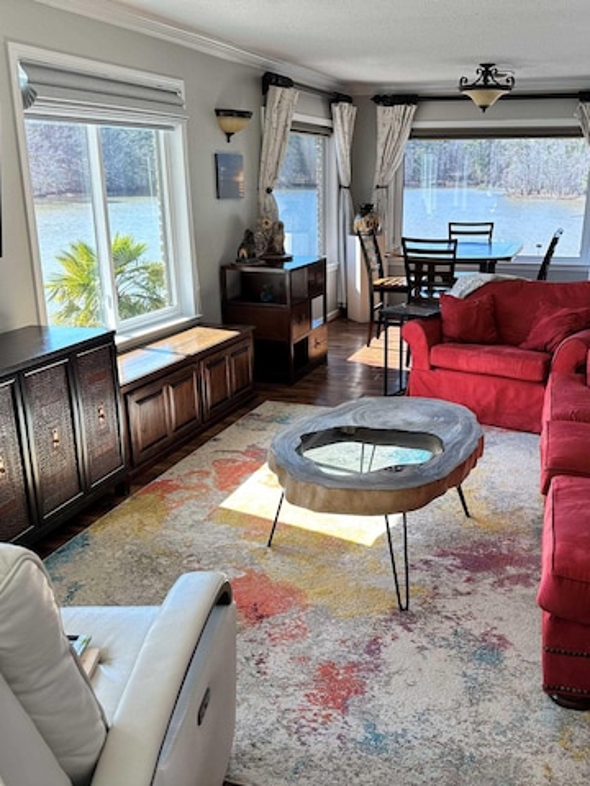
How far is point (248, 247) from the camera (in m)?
5.527
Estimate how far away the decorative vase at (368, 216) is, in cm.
759.8
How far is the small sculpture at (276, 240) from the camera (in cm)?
571.9
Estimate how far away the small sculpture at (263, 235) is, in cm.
565.6
